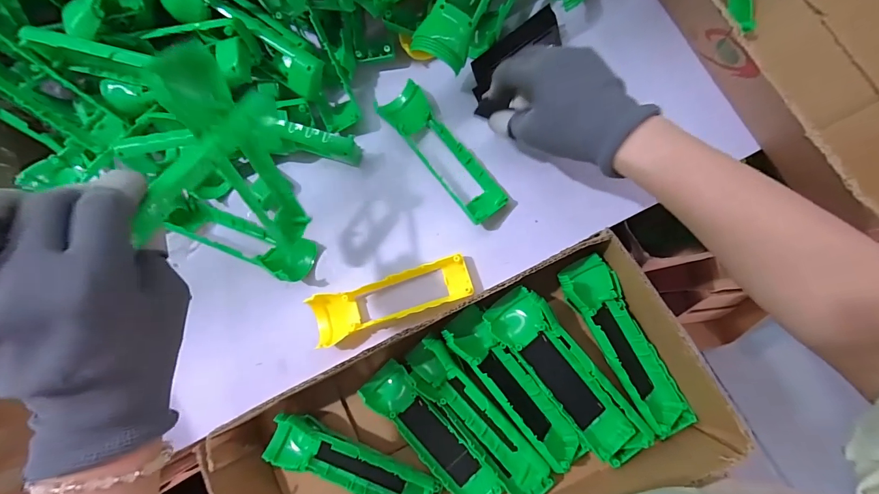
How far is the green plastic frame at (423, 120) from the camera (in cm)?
37.7
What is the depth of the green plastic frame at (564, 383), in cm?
35.0
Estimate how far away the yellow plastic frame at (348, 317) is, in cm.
37.8
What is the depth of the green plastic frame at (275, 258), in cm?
40.1
